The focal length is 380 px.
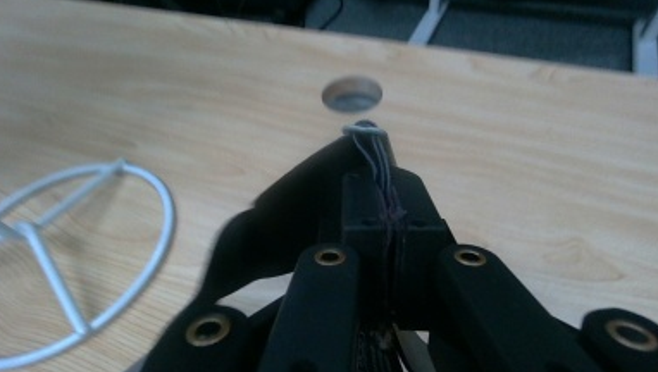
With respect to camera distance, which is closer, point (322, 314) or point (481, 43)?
point (322, 314)

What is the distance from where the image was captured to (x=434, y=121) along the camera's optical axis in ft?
0.90

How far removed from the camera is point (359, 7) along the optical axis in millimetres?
1664

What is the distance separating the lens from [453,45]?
140.2 cm

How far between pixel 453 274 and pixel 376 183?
43 mm

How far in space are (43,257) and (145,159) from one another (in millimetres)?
89

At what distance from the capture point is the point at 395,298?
8.1 cm

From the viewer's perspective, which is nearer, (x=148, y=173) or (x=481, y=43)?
(x=148, y=173)

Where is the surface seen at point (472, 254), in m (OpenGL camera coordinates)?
(0.029, -0.014, -0.074)

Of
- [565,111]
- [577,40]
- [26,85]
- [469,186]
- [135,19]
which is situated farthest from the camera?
[577,40]

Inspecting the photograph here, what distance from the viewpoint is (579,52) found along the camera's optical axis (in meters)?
1.30

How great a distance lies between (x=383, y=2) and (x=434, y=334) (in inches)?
71.91

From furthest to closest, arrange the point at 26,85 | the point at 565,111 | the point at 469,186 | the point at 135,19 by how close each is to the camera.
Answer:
the point at 135,19 > the point at 26,85 > the point at 565,111 > the point at 469,186

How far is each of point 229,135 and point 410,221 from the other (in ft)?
0.76

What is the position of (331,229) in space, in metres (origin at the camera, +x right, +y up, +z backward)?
(0.001, -0.011, -0.095)

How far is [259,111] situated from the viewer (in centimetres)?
30.4

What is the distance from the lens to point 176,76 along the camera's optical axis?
0.35 meters

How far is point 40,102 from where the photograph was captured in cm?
34.3

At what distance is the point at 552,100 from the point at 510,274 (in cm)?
26.4

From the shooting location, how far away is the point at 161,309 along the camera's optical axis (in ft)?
0.67

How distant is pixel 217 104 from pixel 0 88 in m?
0.23

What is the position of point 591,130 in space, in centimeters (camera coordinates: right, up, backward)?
(18.4, 3.9, -25.5)

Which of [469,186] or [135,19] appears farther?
[135,19]
